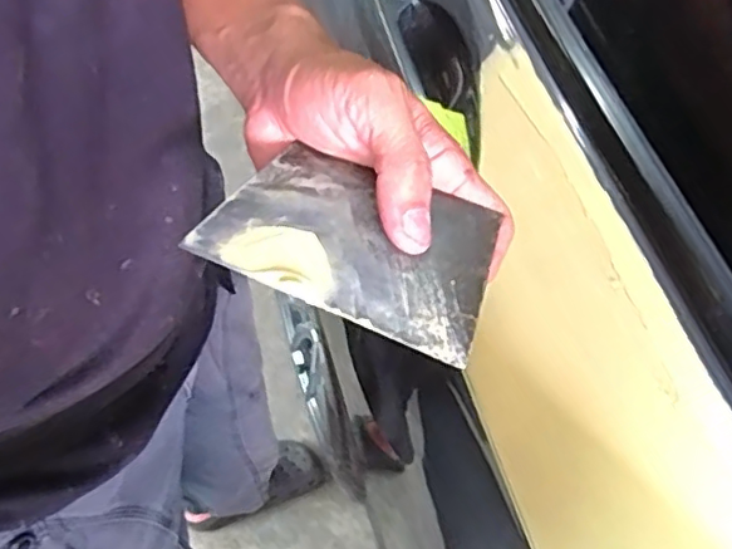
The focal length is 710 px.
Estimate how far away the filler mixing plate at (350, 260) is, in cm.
29.7
